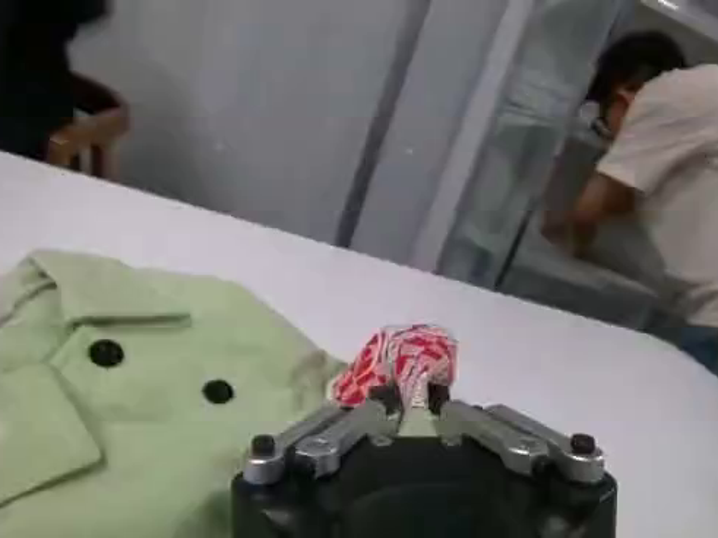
Find the depth of pixel (440, 274).
Answer: 1.609 metres.
Pixel (212, 127): less than 0.9 metres from camera? Write 1 for yes and 0 for no.
Answer: 0
From the camera, how far is pixel (261, 423)?
Answer: 0.262 metres.
Pixel (63, 398) — depth?
Answer: 0.234 metres.
Give the depth of pixel (282, 208) relative to the camera.
Answer: 1.834 metres.
Pixel (29, 491) and pixel (84, 364): which one is nearer to the camera?
Answer: Pixel (29, 491).
